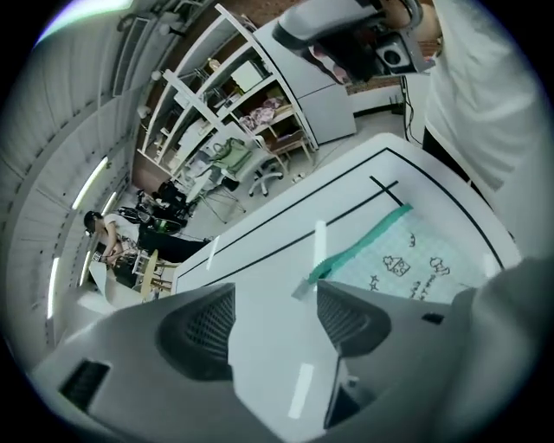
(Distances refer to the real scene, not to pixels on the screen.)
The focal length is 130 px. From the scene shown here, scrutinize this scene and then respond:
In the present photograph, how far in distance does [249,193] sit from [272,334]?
1777 mm

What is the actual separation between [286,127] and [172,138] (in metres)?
1.990

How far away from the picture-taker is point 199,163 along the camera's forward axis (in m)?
2.038

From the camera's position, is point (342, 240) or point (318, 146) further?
point (318, 146)

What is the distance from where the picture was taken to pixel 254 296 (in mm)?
208

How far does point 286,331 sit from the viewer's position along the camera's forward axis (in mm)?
153

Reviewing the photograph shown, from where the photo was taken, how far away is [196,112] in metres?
1.561

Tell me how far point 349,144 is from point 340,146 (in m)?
0.105

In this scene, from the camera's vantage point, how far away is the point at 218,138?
4.602 feet

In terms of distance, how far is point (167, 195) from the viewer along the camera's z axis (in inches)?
104.06

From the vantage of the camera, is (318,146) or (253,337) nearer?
(253,337)

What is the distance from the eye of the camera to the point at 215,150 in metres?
1.444

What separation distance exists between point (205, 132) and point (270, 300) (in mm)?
2177

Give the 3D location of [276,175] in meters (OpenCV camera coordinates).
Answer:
(-0.013, -0.590, 1.631)

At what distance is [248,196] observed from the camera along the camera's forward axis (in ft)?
6.264

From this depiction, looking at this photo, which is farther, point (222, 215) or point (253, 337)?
point (222, 215)

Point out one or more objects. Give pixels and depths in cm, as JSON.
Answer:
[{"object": "teal zip strip", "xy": [363, 238], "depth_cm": 15.7}]

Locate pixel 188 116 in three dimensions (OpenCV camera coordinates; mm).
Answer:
(-1332, -1564, 1408)
